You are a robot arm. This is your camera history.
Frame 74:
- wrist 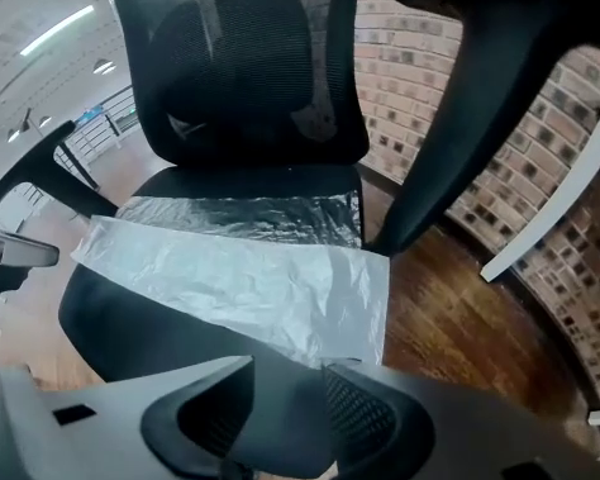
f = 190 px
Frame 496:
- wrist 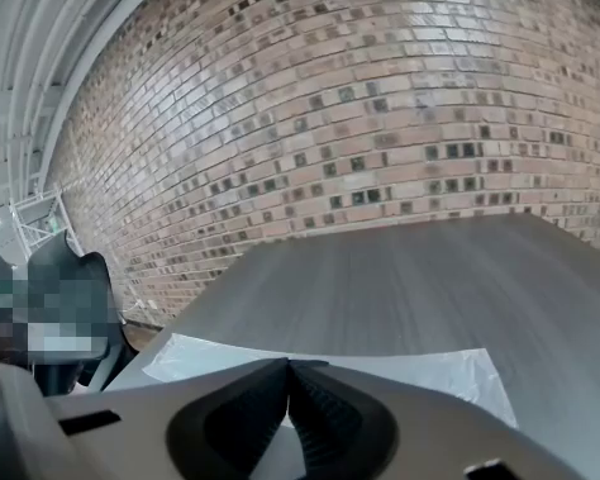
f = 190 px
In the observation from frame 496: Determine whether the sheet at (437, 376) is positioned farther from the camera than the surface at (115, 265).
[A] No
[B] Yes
[A] No
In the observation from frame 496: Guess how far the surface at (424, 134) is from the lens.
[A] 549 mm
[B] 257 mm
[A] 549 mm
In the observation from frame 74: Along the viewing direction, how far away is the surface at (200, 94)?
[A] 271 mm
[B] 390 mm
[A] 271 mm
